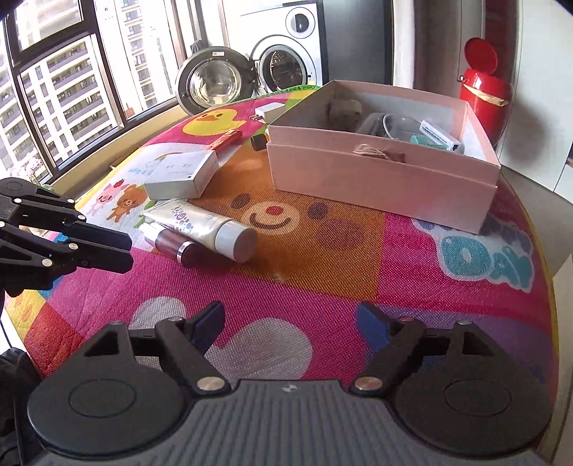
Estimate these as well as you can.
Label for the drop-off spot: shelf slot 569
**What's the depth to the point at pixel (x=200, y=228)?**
about 19.9 cm

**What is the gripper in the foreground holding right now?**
Nothing, it looks empty.

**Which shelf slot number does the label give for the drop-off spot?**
The label gives shelf slot 569.

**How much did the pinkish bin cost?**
Can't tell from a photo.

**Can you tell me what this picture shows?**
A robot's black gripper hovers over a colorful patterned surface holding a pinkish bin of items, a few loose objects and, farther back, a red container, with round-doored white machines and a window in the background.

